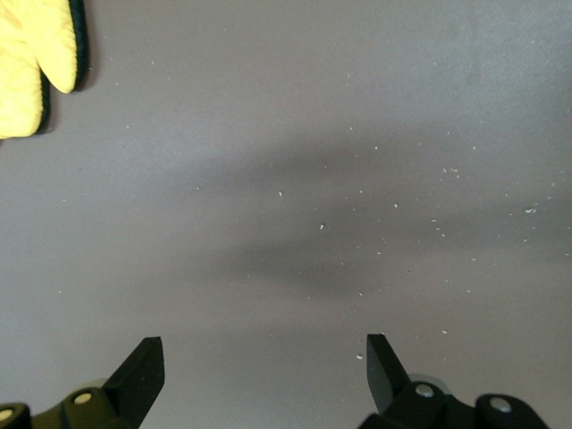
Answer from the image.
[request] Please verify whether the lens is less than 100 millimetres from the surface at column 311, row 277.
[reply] Nope
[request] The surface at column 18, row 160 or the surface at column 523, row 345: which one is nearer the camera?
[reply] surface at column 523, row 345
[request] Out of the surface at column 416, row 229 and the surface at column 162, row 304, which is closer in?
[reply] surface at column 416, row 229
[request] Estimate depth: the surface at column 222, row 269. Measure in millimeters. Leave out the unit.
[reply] 315
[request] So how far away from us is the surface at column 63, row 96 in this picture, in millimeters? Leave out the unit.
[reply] 322
